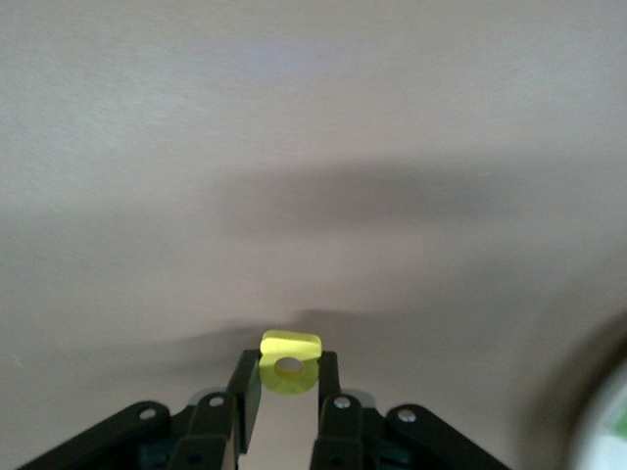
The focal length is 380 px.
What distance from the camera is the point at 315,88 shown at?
0.548 ft

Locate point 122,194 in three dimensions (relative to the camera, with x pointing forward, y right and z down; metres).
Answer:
(0.173, -0.089, -0.019)

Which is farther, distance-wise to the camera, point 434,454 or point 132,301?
point 132,301

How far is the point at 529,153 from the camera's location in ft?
0.582

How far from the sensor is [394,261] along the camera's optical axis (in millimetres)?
186

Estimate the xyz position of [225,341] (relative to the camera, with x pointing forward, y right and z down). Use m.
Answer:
(0.191, -0.045, 0.053)

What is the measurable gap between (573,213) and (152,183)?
0.663 feet

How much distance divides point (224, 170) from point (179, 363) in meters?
0.101

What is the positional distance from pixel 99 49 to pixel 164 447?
0.157 m

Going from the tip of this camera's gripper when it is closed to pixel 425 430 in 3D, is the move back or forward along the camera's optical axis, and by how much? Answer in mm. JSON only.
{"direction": "back", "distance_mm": 61}

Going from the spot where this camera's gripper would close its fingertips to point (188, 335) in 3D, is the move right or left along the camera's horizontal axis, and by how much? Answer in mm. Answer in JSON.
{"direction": "left", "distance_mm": 53}

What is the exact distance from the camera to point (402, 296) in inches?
7.48

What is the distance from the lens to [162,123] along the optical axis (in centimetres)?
16.7

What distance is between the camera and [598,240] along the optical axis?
0.188 m

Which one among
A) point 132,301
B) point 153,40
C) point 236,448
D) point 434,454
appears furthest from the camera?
point 132,301

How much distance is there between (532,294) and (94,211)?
21.8 centimetres

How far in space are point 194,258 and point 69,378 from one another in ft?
0.304

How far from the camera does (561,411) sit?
20.7 cm

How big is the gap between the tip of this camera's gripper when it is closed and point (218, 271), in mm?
59

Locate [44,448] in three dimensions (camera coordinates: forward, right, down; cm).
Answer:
(20.0, -14.4, 11.3)

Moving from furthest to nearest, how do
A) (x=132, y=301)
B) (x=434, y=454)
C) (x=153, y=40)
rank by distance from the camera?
1. (x=132, y=301)
2. (x=153, y=40)
3. (x=434, y=454)

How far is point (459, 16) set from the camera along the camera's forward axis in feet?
0.535

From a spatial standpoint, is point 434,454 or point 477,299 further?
point 477,299

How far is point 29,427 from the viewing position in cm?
19.6

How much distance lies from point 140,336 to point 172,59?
0.132m

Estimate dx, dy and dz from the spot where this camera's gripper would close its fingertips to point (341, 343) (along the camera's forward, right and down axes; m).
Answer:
(0.030, 0.024, -0.005)

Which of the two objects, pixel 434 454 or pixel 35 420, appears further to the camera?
pixel 35 420
